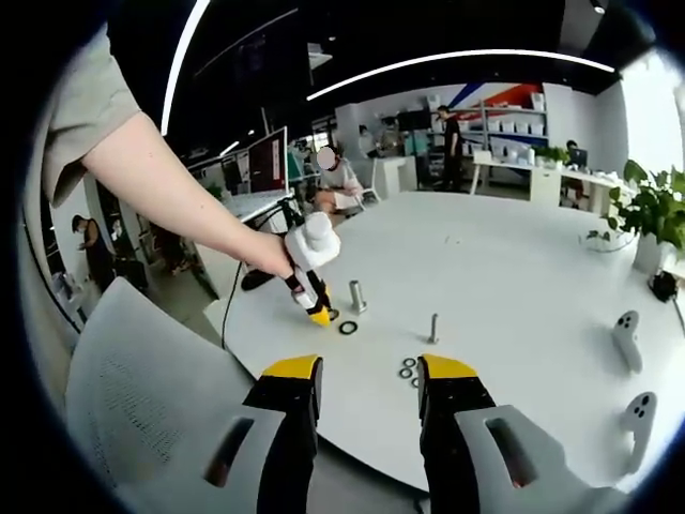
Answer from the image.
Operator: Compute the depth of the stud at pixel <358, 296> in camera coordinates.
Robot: ~15.8 in
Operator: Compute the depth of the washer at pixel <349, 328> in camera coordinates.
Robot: ~15.2 in
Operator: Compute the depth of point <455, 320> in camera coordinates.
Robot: ~13.9 in
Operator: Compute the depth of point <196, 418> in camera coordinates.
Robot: ~7.4 in
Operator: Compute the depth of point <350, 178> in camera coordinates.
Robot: ~92.4 in
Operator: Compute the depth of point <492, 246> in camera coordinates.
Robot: ~21.5 in
